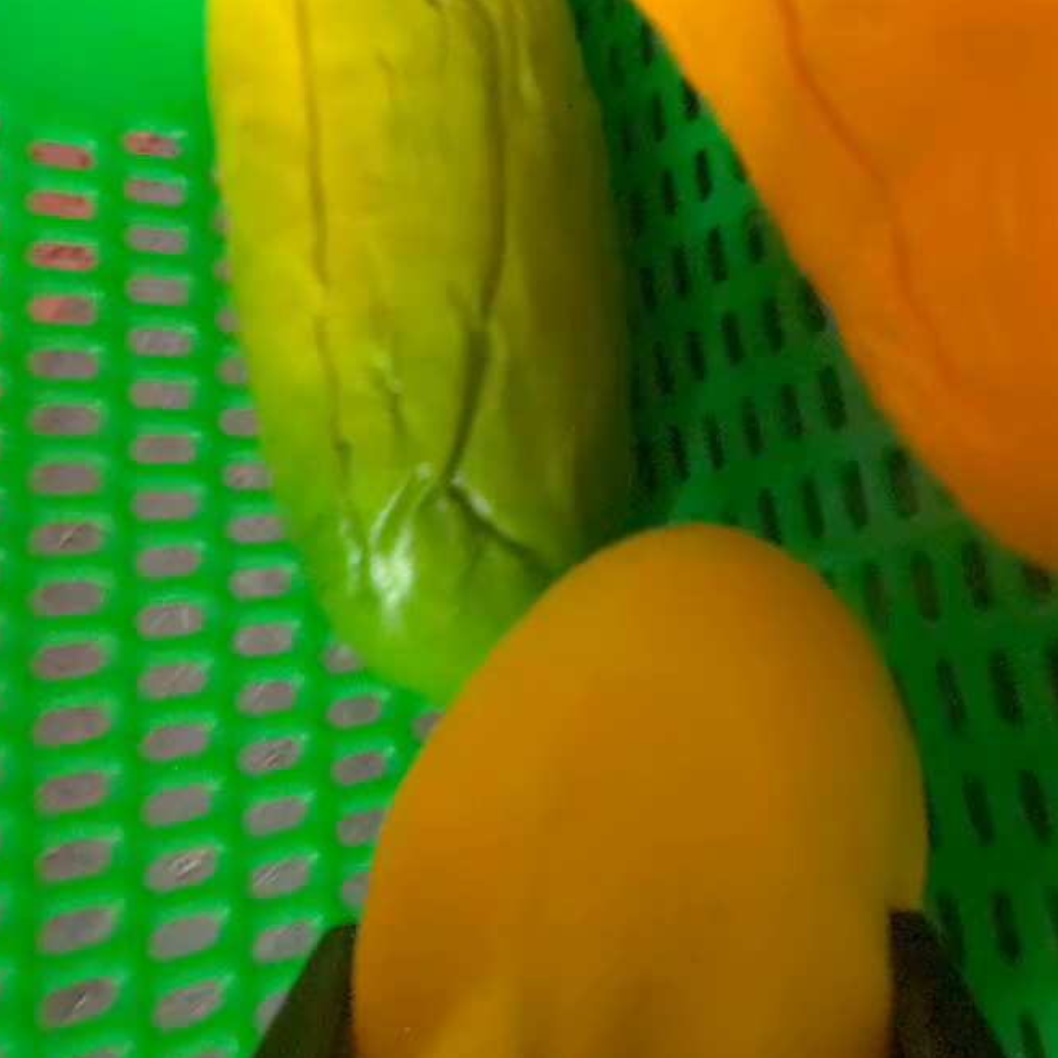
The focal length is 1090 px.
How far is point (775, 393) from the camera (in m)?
0.140
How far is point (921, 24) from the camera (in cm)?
8.0
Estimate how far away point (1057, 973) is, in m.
0.115
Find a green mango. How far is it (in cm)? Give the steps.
Pixel: (413, 218)
Edge pixels: (227, 246), (610, 198)
Size in the image = √((610 - 227)² + (246 - 198)²) = 386 px
Actual size ≈ 4.7 cm
Distance from the camera = focal length · actual size / size in the image = 1090 · 4.7 / 386 = 13.3 cm
